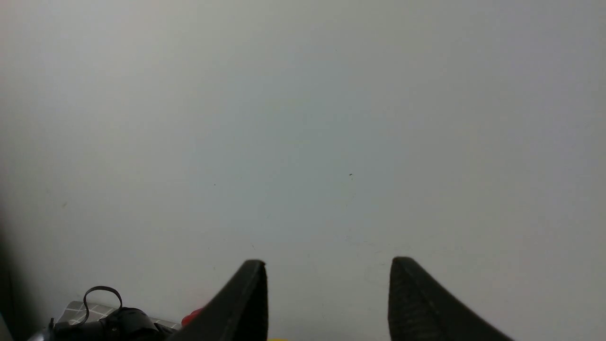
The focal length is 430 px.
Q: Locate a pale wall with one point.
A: (303, 118)
